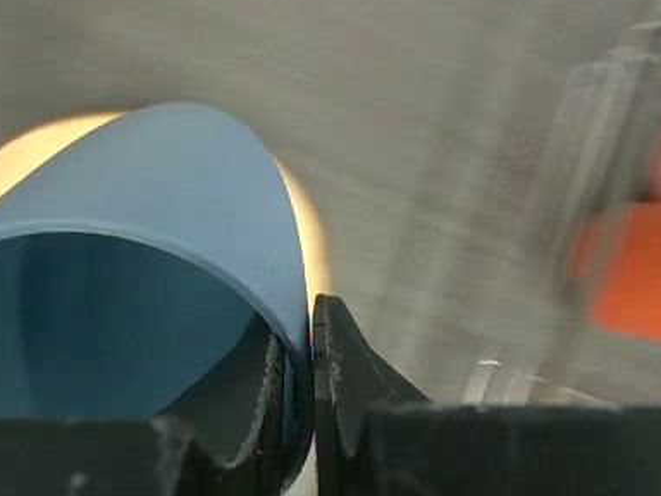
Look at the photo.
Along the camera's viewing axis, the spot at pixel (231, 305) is 17.8 centimetres out.
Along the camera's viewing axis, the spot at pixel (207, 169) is 14.2 centimetres out.
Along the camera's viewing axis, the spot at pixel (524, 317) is 43.3 centimetres out.
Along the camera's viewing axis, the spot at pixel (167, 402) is 16.6 centimetres out.
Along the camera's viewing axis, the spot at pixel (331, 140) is 38.5 centimetres out.
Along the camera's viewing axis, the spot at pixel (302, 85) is 37.7 centimetres out.
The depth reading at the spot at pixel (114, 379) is 16.5 centimetres.
